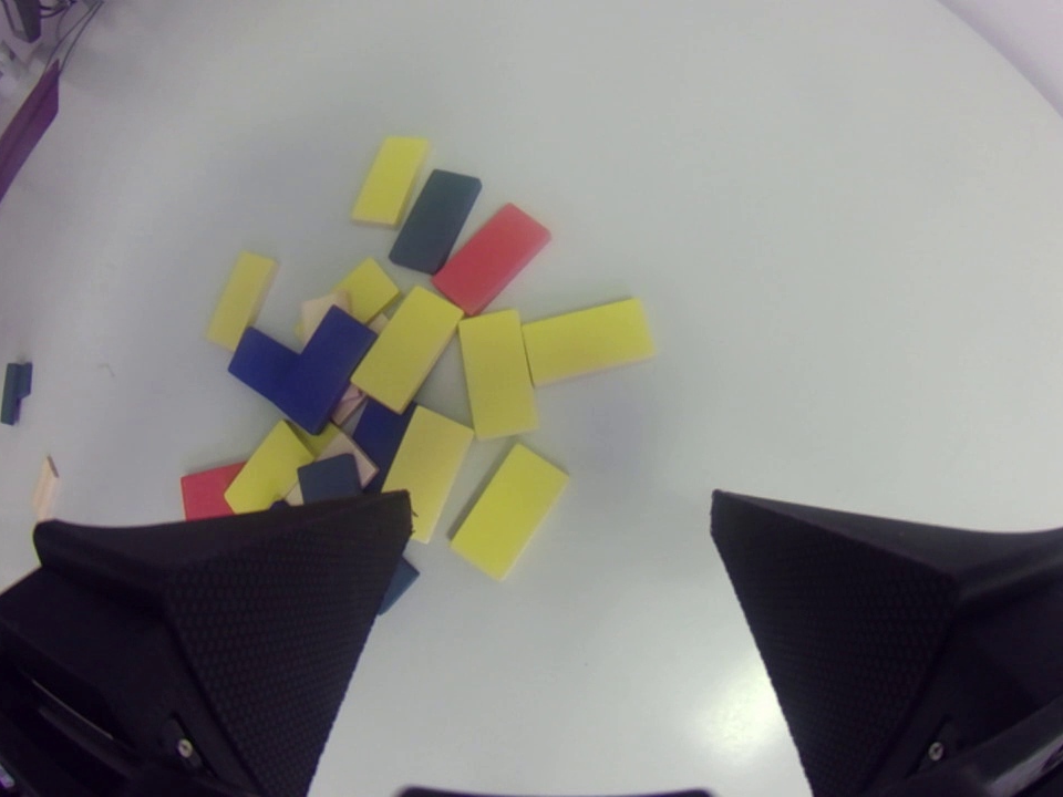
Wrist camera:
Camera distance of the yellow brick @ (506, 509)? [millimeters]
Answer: Around 159 mm.
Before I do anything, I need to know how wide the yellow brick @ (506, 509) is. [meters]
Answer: Around 0.021 m.
